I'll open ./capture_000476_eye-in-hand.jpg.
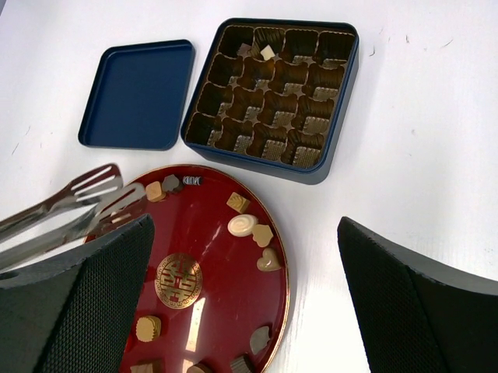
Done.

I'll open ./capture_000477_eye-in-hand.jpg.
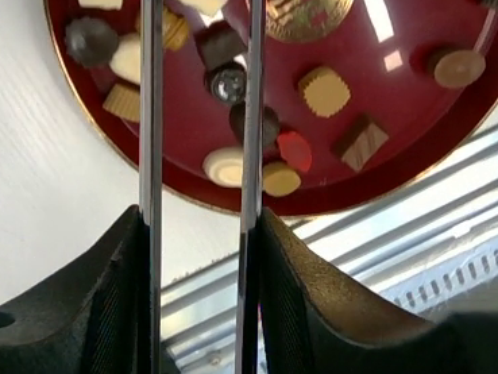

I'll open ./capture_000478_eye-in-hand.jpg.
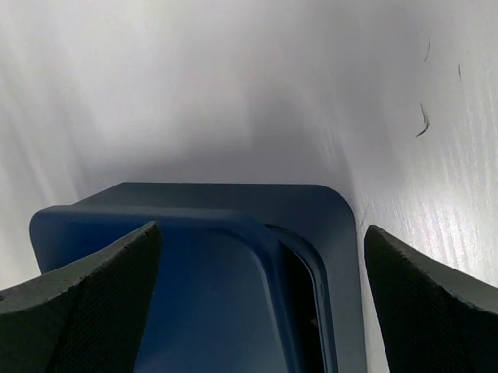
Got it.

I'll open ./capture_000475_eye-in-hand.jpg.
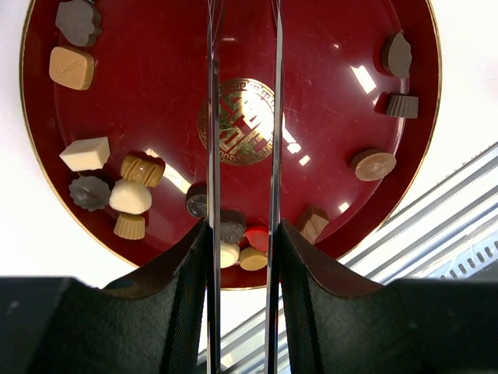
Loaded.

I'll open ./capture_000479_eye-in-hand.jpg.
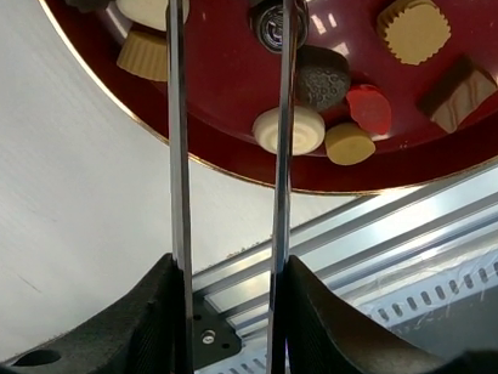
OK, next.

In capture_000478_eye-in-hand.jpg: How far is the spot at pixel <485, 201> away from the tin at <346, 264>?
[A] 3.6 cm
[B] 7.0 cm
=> B
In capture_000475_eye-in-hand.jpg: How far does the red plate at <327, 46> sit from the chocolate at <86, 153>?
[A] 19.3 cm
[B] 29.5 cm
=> A
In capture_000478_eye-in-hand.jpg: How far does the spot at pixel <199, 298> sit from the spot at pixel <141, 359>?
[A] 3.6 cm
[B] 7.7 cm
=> B
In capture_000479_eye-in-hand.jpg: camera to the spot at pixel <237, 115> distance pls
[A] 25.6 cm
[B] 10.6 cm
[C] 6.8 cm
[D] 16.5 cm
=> A
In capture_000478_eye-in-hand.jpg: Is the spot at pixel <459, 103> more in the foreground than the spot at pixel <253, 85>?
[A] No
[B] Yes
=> B
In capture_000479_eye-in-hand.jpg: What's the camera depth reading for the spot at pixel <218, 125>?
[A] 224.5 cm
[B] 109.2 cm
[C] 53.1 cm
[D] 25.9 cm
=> D
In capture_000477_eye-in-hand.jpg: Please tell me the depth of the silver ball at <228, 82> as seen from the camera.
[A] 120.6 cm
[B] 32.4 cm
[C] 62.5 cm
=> B
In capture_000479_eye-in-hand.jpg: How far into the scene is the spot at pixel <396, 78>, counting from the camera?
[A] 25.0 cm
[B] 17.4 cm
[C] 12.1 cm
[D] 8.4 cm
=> A
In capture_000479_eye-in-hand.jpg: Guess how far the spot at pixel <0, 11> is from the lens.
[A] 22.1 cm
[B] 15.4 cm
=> A
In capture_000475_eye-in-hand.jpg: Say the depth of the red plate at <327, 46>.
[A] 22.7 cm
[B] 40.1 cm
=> A
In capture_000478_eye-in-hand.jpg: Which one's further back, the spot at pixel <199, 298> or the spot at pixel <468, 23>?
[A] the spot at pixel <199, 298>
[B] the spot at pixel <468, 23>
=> A
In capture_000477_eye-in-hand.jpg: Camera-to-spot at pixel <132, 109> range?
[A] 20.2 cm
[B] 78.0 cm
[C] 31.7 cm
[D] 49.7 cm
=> C
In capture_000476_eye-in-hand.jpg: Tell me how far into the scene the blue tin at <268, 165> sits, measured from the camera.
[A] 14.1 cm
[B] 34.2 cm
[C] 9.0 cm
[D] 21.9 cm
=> B
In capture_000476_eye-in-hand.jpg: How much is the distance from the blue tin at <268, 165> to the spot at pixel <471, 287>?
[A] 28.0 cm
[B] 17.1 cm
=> A
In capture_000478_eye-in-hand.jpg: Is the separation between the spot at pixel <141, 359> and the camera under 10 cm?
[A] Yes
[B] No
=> B
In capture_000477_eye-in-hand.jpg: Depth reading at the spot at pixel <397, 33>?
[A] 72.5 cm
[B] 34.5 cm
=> B
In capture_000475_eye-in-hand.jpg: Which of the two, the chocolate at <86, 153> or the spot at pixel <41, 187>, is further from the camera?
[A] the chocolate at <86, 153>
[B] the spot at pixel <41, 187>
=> B
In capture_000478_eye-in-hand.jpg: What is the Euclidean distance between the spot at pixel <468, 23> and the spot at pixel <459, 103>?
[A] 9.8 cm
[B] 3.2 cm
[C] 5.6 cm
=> B
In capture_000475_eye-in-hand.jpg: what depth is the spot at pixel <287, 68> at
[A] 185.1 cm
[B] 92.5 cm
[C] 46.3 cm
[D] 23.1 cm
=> D
